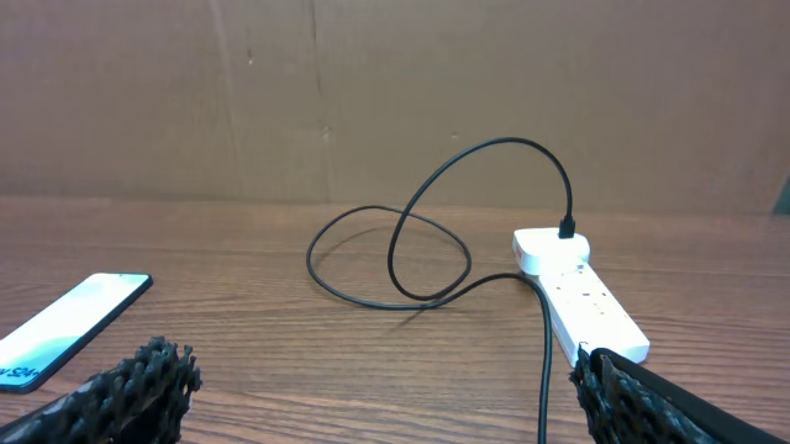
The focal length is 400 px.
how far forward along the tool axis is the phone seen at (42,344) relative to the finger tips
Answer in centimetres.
Something like 20.1 centimetres.
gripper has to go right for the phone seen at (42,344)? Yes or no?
No.
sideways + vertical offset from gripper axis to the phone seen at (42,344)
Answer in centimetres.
Go 31.2 centimetres left and 17.7 centimetres down.
